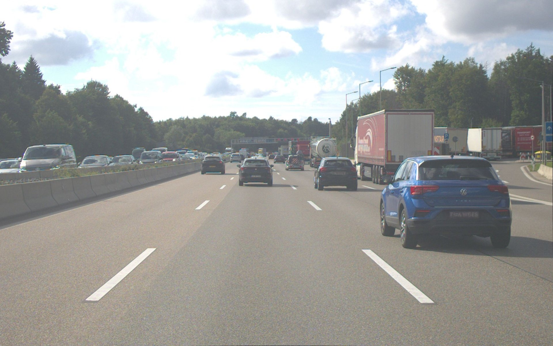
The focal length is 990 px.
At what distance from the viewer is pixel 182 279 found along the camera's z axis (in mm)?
12268

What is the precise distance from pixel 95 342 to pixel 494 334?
135 inches

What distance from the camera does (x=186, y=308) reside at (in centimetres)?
993

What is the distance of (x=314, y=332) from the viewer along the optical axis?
8671mm

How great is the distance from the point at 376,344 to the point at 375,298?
9.10 feet

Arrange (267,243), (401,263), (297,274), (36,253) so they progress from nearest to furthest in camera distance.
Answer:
1. (297,274)
2. (401,263)
3. (36,253)
4. (267,243)

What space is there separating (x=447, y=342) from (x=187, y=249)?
8.39m

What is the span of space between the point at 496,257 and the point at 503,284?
9.74ft

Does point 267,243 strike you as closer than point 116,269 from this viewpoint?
No

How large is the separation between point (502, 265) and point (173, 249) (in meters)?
5.22

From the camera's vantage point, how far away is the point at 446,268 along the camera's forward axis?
13.6 metres

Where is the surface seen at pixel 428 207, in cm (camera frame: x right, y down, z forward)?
(232, 57, 1490)

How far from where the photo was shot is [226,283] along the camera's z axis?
11.9m

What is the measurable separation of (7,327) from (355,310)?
3392 mm

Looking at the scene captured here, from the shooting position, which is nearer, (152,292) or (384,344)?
(384,344)

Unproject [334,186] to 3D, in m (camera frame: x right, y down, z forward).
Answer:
(2.62, 0.74, 43.06)

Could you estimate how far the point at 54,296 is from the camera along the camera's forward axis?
34.8 feet

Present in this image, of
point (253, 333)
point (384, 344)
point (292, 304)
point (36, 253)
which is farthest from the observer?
point (36, 253)

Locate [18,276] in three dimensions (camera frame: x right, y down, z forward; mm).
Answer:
(-3256, 1347, 12559)

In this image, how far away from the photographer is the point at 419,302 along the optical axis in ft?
33.8

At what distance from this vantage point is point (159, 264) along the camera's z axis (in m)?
13.9

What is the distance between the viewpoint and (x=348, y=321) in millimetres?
9093
